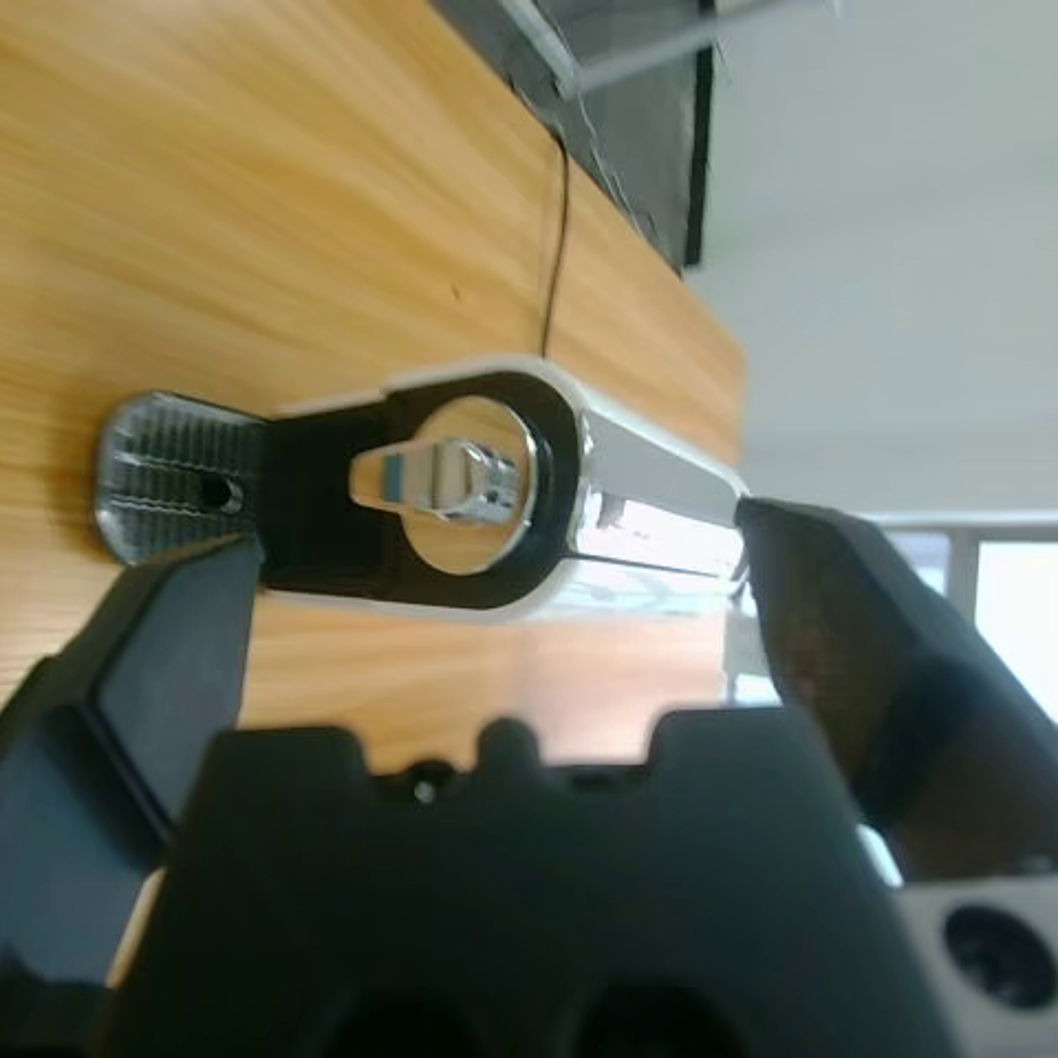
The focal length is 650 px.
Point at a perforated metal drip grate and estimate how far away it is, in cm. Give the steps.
Position in the image: (175, 461)
Edge pixels: (98, 473), (254, 487)
Apparent span = √((254 - 98)² + (487 - 473)²) = 157 px
Actual span ≈ 7.0 cm
Depth = focal length × actual span / apparent span = 650 × 7.0 / 157 = 29.0 cm
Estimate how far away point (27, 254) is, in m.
0.27
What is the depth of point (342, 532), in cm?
29.5
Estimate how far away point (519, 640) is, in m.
0.58
